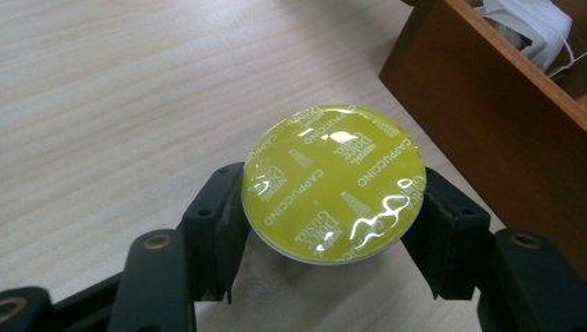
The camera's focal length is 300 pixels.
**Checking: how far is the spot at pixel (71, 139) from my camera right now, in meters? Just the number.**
0.122

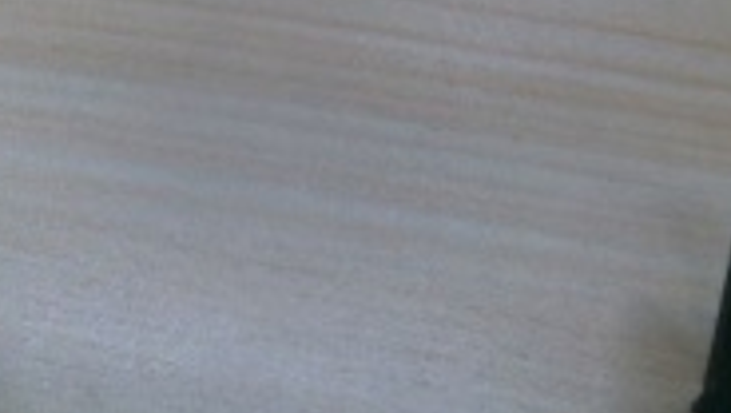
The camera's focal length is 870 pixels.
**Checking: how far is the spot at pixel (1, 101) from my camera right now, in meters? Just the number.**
0.121

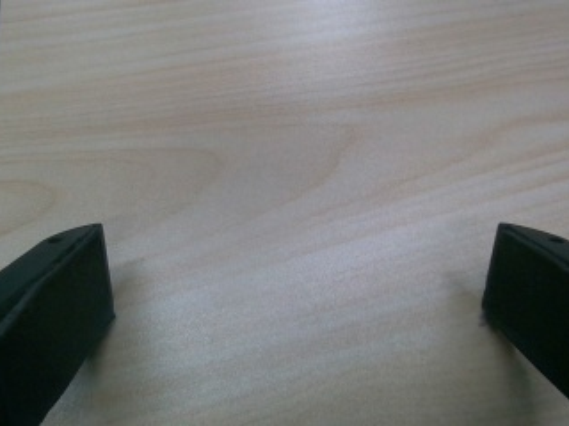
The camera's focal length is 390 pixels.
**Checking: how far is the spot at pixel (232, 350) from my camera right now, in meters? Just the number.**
0.093

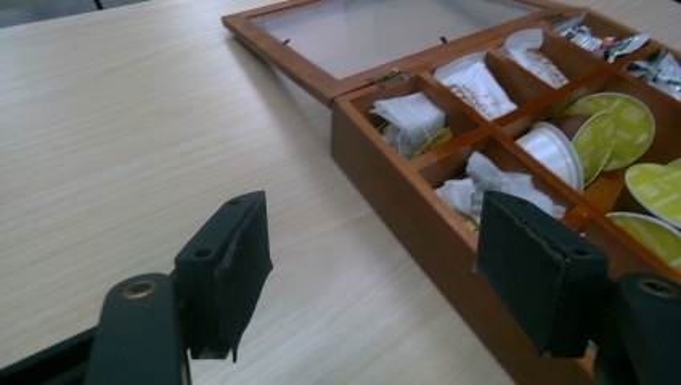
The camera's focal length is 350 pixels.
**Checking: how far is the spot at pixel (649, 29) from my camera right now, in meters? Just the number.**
0.395

